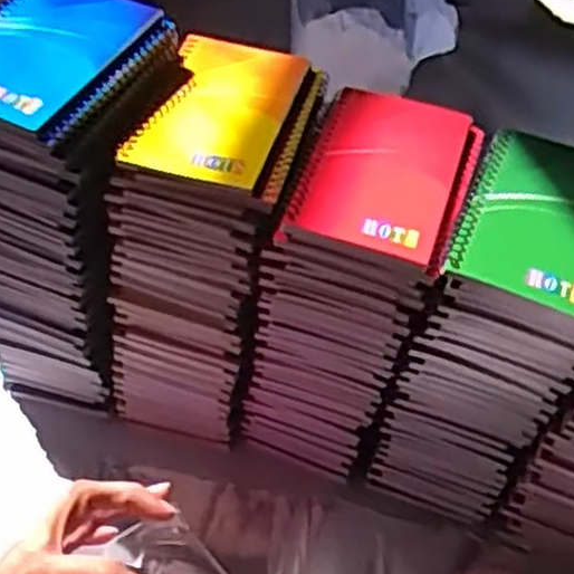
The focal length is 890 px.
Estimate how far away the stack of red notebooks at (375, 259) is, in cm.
60.4
